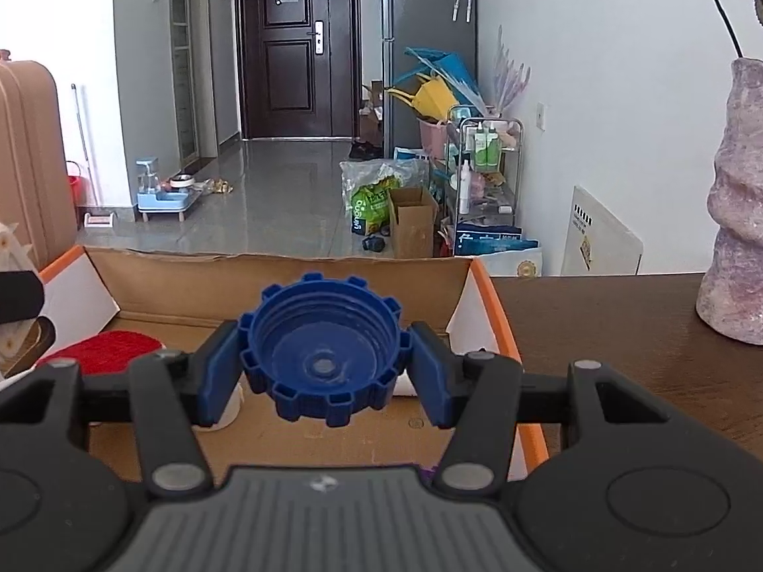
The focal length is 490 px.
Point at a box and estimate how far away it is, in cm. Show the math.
Location: (414, 211)
Endpoints: (390, 224), (435, 222)
Span in pixels = sqrt((435 - 390)^2 + (224 - 222)^2) = 45 px
Actual span: about 19.6 cm
Distance from the camera = focal length * actual span / span in pixels = 490 * 19.6 / 45 = 213.4 cm
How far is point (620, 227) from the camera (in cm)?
98.2
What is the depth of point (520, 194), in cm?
183.2
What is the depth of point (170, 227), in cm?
270.3
